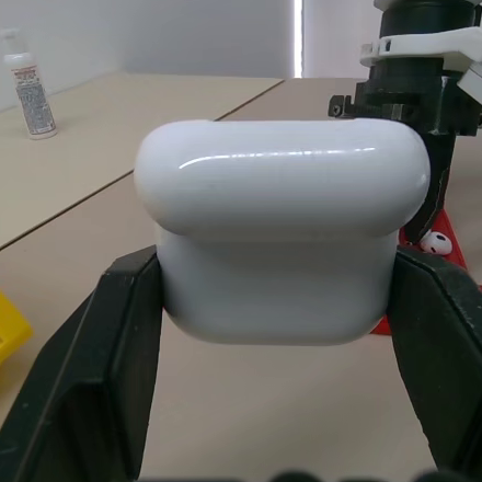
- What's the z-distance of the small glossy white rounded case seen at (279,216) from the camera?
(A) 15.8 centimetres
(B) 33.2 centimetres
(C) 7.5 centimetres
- (C)
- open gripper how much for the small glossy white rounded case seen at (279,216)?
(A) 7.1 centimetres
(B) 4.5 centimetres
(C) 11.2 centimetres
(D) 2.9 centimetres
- (B)
